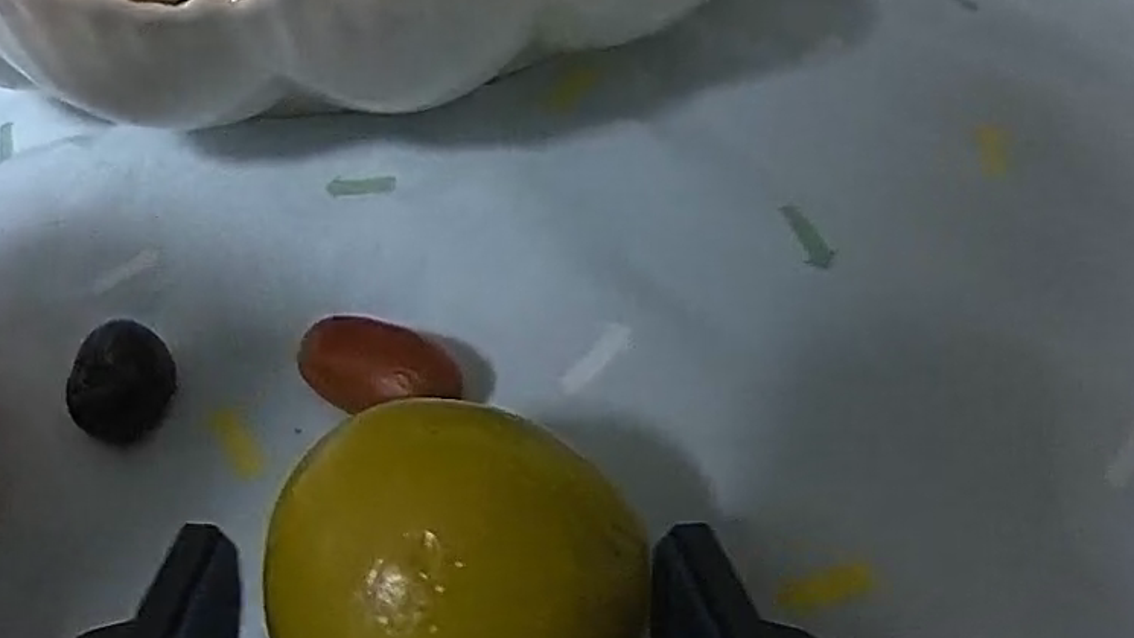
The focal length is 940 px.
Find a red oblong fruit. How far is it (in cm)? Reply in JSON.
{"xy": [379, 363], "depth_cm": 15.2}
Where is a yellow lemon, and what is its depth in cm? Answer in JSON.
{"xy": [455, 583], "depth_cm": 9.4}
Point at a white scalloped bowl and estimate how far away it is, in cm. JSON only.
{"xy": [402, 35], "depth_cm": 14.8}
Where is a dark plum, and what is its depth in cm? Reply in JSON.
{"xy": [124, 381], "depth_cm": 15.6}
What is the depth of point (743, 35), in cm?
21.1
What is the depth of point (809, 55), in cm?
20.4
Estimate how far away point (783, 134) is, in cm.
18.7
